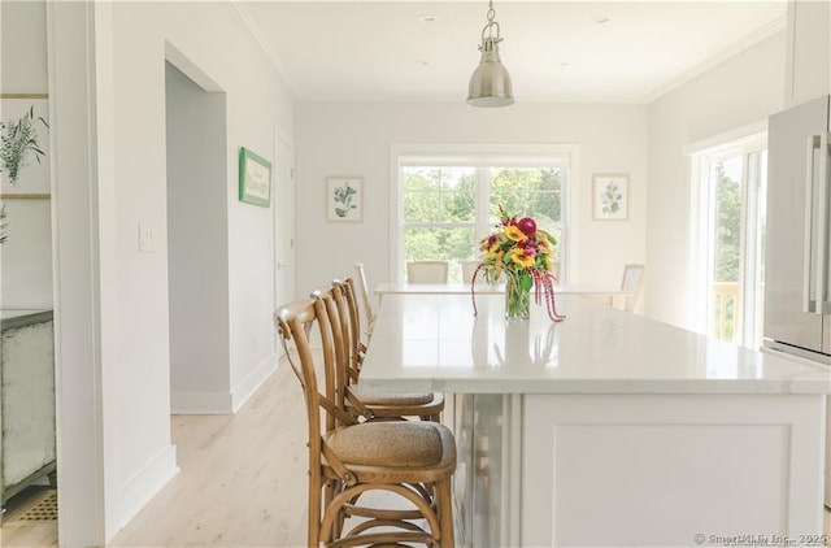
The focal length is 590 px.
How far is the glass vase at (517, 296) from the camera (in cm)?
225.2
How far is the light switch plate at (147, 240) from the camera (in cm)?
257.8
